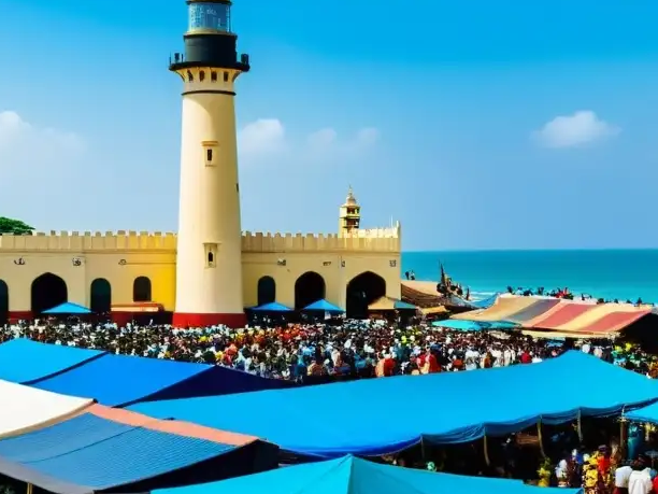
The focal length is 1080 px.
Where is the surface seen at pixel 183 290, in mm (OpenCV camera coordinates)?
(-5814, 1718, 42746)

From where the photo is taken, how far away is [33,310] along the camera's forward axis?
43.9 meters

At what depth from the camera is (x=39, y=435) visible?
13419 millimetres

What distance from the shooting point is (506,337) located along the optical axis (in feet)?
110

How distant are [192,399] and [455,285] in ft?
166

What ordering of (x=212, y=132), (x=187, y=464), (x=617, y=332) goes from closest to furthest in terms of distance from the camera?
(x=187, y=464) < (x=617, y=332) < (x=212, y=132)

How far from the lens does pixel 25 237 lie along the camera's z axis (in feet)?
143

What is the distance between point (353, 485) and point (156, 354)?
60.9ft

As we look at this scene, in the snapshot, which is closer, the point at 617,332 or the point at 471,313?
the point at 617,332

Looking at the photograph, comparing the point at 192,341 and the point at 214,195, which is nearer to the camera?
the point at 192,341

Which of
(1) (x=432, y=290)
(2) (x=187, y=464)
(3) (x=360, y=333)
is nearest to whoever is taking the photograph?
(2) (x=187, y=464)

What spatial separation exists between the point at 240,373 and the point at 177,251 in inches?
1080

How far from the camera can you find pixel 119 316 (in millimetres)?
43783

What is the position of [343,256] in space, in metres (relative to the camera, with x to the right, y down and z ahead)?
(0.64, 0.44, 48.03)

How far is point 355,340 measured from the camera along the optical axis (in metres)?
31.0

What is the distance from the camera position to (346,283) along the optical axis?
158 ft

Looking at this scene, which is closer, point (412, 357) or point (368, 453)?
point (368, 453)

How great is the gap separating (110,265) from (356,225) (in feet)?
52.8

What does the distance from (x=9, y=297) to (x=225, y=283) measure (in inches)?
353

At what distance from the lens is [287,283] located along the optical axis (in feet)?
154

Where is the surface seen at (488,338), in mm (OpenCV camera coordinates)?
(4787, 2746, 32280)

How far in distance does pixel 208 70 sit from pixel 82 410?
2782 cm

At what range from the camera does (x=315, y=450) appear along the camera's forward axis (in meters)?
12.6
